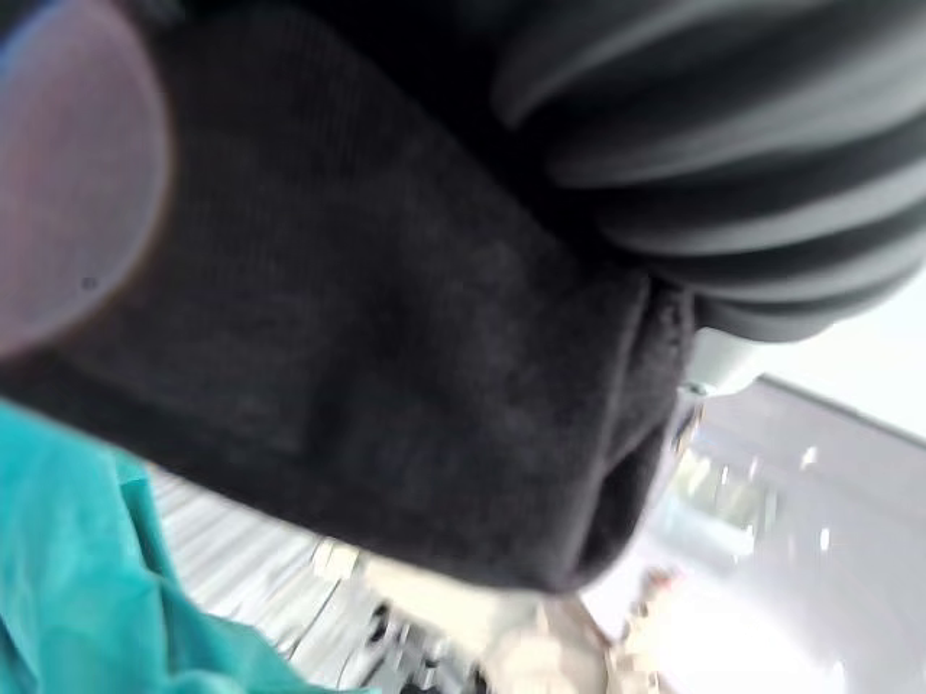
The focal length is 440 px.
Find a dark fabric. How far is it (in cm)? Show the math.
Location: (352, 340)
Opposite edges: (167, 208), (663, 431)
Apparent size = sqrt((663 - 167)^2 + (431 - 208)^2) = 544 px
True size: about 8.8 cm
Distance = focal length * true size / apparent size = 440 * 8.8 / 544 = 7.1 cm
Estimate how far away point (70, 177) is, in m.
0.062
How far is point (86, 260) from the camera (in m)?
0.063
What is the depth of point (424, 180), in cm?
6.7
